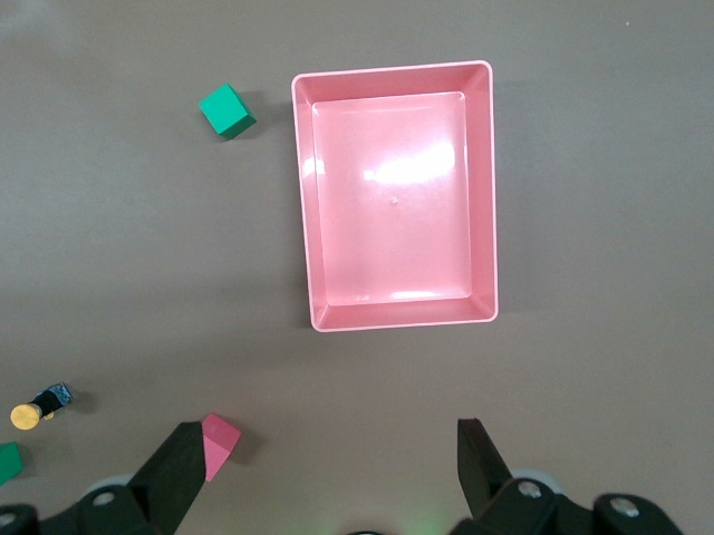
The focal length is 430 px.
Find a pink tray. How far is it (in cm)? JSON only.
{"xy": [395, 142], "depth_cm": 61.3}
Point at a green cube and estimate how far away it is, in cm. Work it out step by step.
Pixel: (224, 108)
Edge pixels: (211, 123), (242, 101)
Apparent span = sqrt((242 - 211)^2 + (123 - 101)^2) = 38 px
Real span: about 5.0 cm
Distance from the camera = focal length * real span / apparent span = 430 * 5.0 / 38 = 56.6 cm
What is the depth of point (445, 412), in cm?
67.6
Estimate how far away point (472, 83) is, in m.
0.56
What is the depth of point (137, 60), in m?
0.60
